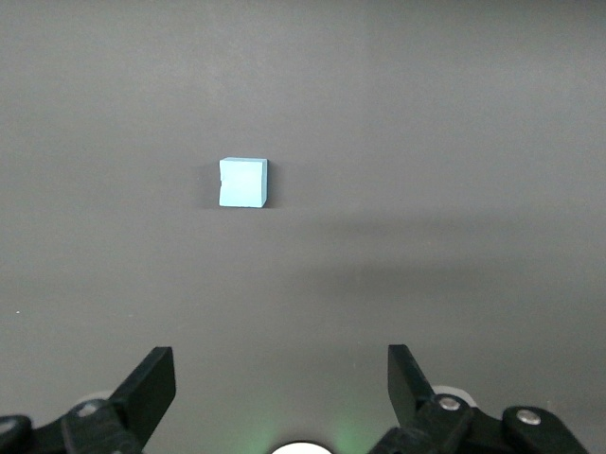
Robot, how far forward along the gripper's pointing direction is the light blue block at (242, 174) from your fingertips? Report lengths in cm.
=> 33.6 centimeters
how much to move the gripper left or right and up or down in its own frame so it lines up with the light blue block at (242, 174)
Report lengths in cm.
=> left 7.4 centimeters, up 10.9 centimeters
